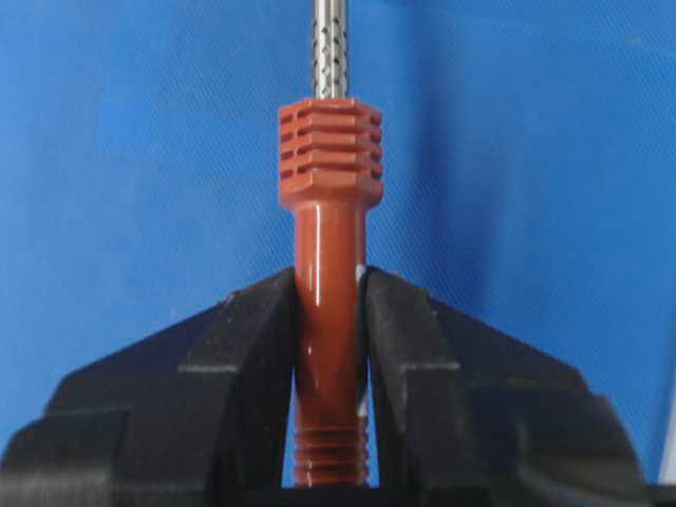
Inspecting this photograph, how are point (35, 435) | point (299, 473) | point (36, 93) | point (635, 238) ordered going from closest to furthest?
point (35, 435) → point (299, 473) → point (635, 238) → point (36, 93)

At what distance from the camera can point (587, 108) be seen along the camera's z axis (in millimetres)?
194

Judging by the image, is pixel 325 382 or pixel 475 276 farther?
pixel 475 276

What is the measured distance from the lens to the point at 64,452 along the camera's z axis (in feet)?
0.225

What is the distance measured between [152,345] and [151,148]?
12.7 centimetres

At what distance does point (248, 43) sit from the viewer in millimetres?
208

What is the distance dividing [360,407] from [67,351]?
105 mm

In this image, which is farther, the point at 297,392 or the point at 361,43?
the point at 361,43

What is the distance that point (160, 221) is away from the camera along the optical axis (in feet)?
0.676

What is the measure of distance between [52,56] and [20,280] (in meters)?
0.071

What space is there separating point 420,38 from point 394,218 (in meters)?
0.054

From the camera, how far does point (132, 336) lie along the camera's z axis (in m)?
0.204

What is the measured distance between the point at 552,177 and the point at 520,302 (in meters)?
0.036

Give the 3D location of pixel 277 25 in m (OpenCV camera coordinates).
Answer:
(-0.017, -0.072, 0.208)

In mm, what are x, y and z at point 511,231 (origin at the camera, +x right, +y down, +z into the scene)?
(50, -9, 193)

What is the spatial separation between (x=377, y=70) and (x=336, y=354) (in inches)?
3.74

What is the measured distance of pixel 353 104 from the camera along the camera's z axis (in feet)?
0.495

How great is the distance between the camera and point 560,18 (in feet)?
0.643

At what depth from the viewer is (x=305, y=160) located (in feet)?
0.487

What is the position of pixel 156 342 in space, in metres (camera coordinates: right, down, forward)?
(-0.025, 0.011, 0.096)

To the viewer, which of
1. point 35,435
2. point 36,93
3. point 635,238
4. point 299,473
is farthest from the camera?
point 36,93

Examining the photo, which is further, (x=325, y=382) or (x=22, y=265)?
(x=22, y=265)

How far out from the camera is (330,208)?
15.0 cm
